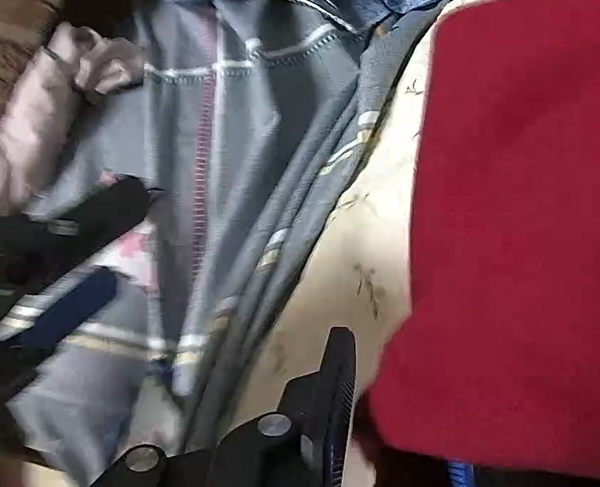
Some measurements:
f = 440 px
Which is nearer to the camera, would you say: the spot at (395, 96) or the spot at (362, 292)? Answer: spot at (362, 292)
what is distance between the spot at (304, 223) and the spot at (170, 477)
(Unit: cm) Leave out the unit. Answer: 18.8
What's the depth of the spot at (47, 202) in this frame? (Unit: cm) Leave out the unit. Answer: 33.4
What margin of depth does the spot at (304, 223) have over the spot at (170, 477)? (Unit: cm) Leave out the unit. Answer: 17.7
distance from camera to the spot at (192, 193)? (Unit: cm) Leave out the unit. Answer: 30.3
